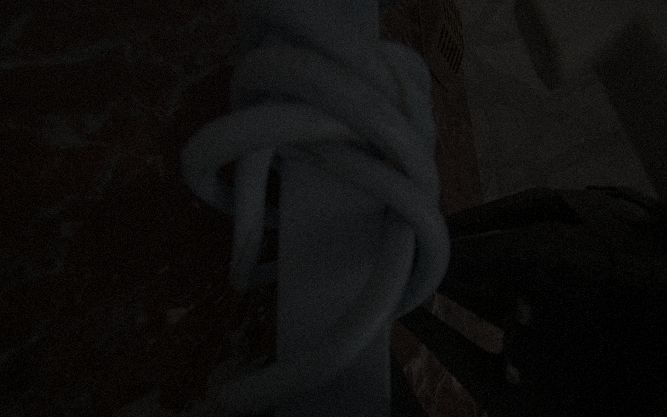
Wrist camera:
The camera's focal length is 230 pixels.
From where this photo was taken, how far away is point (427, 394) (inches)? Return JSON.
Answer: {"estimate_in": 8.0}
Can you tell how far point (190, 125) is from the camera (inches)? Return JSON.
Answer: {"estimate_in": 3.5}
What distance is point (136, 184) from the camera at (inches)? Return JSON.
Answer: {"estimate_in": 3.0}
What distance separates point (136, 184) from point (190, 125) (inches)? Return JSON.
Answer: {"estimate_in": 1.1}
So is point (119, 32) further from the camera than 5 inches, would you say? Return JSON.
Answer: {"estimate": false}
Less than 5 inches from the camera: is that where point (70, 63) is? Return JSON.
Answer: {"estimate": true}
